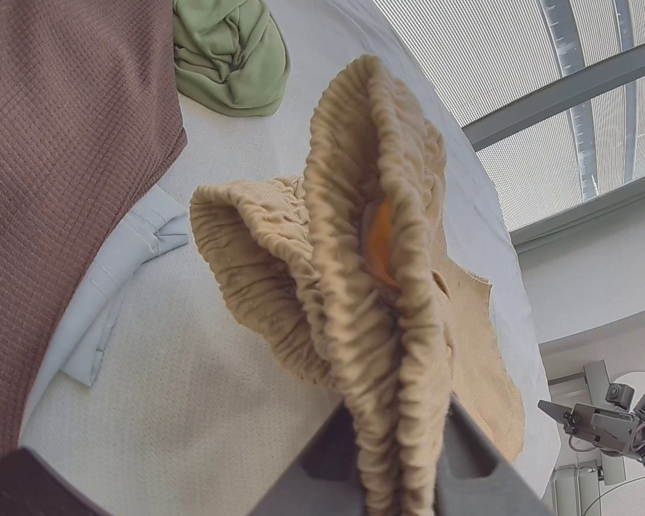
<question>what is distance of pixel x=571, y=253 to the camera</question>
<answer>about 1.461 meters</answer>
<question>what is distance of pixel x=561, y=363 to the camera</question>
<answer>about 1.732 meters</answer>
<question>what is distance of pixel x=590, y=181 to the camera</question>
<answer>about 1.216 meters</answer>
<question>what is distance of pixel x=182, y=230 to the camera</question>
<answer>about 0.131 meters</answer>
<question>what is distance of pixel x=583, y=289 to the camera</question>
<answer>about 1.343 meters</answer>
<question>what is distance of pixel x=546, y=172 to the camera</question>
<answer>about 1.259 meters</answer>
